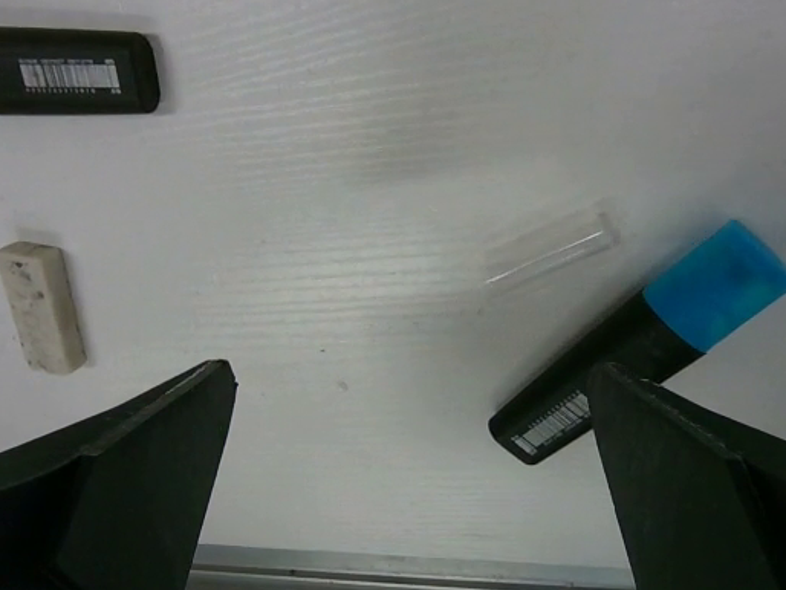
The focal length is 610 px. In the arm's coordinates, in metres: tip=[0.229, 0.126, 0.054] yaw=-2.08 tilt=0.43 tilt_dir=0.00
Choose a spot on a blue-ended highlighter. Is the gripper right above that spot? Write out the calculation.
Blue-ended highlighter: at (730, 277)
Going straight down, the gripper lands at: (446, 278)
Offset right in the image ~ 0.080 m
Offset up in the image ~ 0.014 m
Image right, in the arm's axes = (cos(yaw), sin(yaw)) = (cos(-2.08), sin(-2.08)) = (-0.487, -0.873)
Image up, in the arm's axes = (-sin(yaw), cos(yaw)) = (0.873, -0.487)
Move = offset right * image right + offset up * image up = 0.080 * (-0.487, -0.873) + 0.014 * (0.873, -0.487) = (-0.027, -0.077) m
Goal = tip + move = (0.229, 0.126) + (-0.027, -0.077) = (0.202, 0.049) m
Length of the move = sqrt((-0.027)**2 + (-0.077)**2) = 0.082 m
Lined up (within 0.02 m)? 0.082 >= 0.02, so no
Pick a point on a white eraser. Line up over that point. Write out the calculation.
White eraser: at (34, 269)
Going straight down, the gripper lands at: (446, 278)
Offset right in the image ~ -0.152 m
Offset up in the image ~ -0.006 m
Image right, in the arm's axes = (cos(yaw), sin(yaw)) = (cos(-2.08), sin(-2.08)) = (-0.487, -0.873)
Image up, in the arm's axes = (-sin(yaw), cos(yaw)) = (0.873, -0.487)
Move = offset right * image right + offset up * image up = -0.152 * (-0.487, -0.873) + (-0.006) * (0.873, -0.487) = (0.069, 0.136) m
Goal = tip + move = (0.229, 0.126) + (0.069, 0.136) = (0.298, 0.262) m
Length of the move = sqrt(0.069**2 + 0.136**2) = 0.153 m
Lined up already (within 0.02 m)? 0.153 >= 0.02, so no
